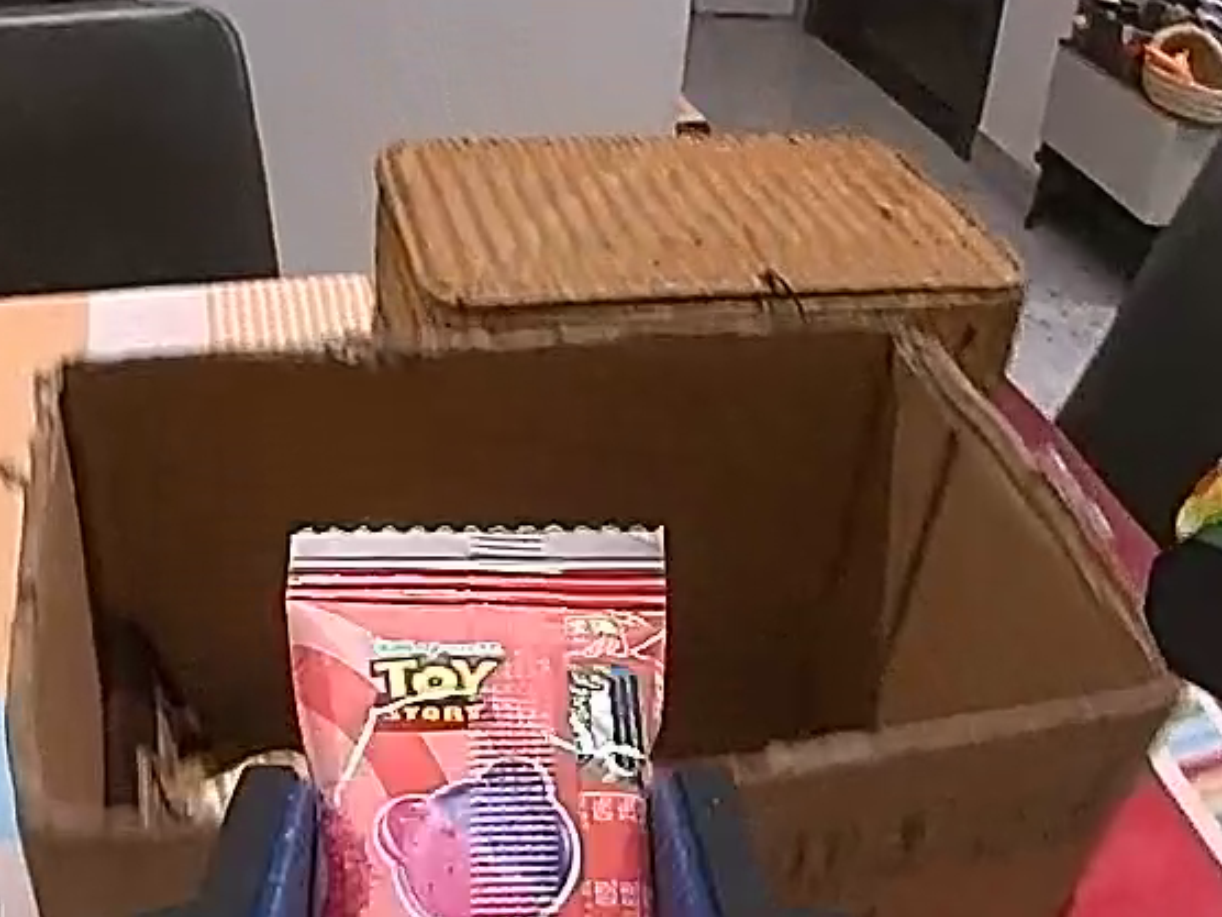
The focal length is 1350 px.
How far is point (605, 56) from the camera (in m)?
1.47
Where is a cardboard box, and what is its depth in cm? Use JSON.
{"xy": [735, 225], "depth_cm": 54.9}
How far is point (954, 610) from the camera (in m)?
0.35
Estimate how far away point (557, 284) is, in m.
0.50
